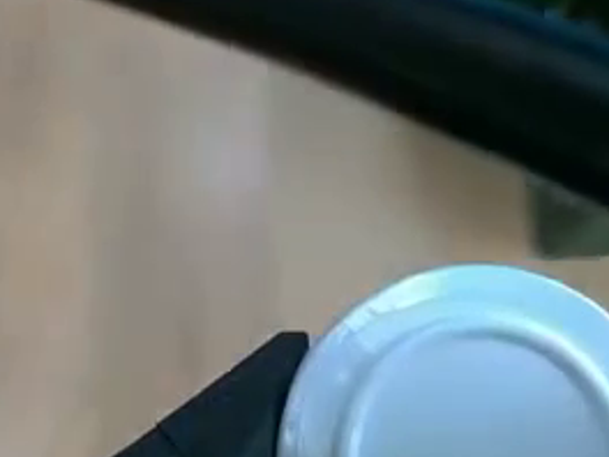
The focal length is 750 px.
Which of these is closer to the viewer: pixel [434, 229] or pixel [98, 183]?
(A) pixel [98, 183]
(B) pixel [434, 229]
B

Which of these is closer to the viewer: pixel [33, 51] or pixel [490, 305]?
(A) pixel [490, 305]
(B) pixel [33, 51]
A

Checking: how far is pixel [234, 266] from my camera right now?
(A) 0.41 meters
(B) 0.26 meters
B

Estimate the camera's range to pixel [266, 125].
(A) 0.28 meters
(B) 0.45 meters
A

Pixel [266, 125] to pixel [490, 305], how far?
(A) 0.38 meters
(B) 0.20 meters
B

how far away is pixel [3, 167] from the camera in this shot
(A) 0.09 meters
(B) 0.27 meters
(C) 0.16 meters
B

